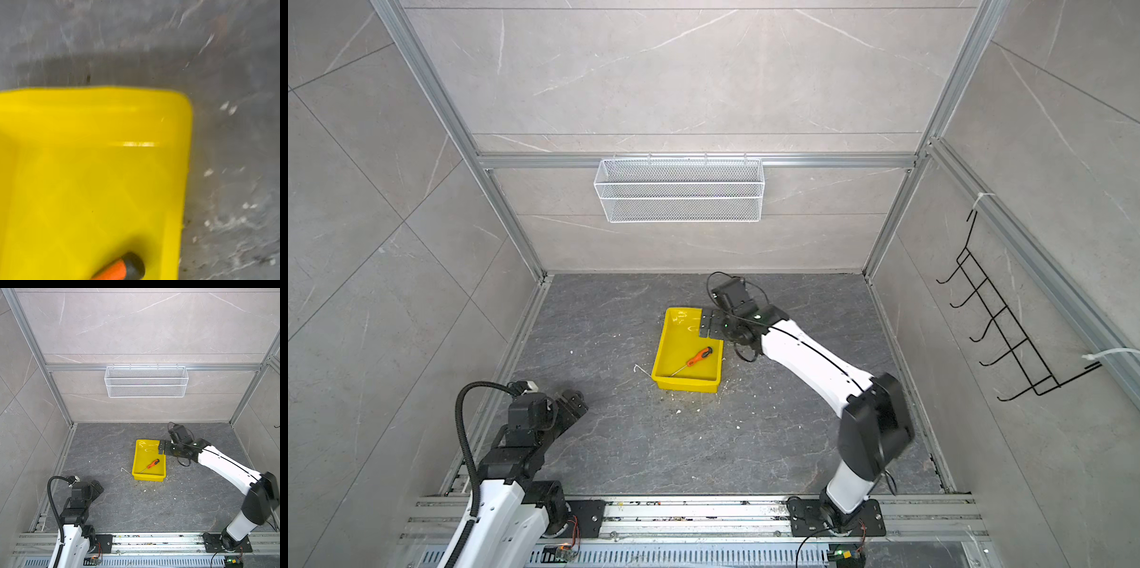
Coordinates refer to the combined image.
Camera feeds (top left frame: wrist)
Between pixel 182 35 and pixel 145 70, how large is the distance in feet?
0.148

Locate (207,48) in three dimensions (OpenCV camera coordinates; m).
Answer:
(0.059, -0.073, 0.314)

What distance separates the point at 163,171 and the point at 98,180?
57 mm

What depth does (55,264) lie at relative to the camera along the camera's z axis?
0.277 m

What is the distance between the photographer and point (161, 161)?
0.284 metres

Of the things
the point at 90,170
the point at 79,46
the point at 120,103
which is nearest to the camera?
the point at 120,103

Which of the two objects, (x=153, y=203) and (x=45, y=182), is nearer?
(x=153, y=203)

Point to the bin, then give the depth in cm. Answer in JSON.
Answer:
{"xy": [75, 100], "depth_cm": 24.5}

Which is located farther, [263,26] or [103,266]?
[263,26]

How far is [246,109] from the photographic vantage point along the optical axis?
0.288m

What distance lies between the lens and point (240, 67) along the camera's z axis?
0.302 m

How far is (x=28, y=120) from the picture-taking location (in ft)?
0.895

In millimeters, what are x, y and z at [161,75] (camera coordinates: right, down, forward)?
(19, -53, 317)

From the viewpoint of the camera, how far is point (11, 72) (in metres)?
0.357

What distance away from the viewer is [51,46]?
0.355m

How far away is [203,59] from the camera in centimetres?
31.2

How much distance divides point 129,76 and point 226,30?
93 millimetres

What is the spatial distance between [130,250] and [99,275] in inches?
1.22
